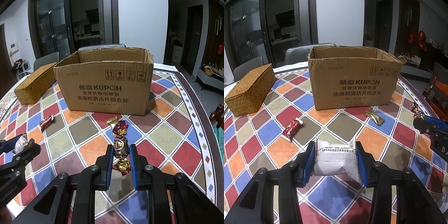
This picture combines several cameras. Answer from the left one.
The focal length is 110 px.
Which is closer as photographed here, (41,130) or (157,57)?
(41,130)

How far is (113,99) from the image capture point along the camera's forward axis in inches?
10.11

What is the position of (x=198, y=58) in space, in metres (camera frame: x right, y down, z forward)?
(1.944, -1.288, 1.604)

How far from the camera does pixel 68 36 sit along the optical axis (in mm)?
1232

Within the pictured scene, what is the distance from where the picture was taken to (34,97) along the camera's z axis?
1.249 ft

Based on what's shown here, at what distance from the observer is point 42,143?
246mm

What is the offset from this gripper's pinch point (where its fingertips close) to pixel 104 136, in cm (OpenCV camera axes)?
(-3.1, 1.3, 12.4)

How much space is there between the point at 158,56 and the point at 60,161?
1480 millimetres

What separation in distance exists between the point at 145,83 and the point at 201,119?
23.2 centimetres

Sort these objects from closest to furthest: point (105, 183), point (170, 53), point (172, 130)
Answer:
point (105, 183), point (172, 130), point (170, 53)

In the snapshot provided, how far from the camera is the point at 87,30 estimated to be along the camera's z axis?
287.4 centimetres

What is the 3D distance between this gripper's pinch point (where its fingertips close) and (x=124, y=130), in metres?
0.023

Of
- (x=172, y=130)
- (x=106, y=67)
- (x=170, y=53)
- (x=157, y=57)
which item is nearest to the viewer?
(x=106, y=67)

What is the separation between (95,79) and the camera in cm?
22.6

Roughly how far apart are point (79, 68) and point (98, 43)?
3.413 metres

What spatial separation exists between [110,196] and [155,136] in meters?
0.168

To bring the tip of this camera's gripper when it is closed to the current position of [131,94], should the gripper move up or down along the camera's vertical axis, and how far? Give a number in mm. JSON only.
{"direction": "up", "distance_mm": 84}

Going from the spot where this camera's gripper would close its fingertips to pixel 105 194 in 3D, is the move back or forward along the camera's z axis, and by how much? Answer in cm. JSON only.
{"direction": "forward", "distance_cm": 2.9}

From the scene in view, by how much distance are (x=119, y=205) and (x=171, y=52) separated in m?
3.850

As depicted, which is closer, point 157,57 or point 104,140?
point 104,140

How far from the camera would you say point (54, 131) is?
274 millimetres

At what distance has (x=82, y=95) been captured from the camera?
0.881 feet

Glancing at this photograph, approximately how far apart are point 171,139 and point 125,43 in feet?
4.372

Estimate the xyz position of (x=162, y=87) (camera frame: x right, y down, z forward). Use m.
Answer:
(0.200, -0.102, 0.383)

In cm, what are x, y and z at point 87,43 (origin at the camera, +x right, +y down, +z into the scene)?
(-83.3, -224.1, 290.0)

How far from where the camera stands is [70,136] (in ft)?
0.846

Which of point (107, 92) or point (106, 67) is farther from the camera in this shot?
point (107, 92)
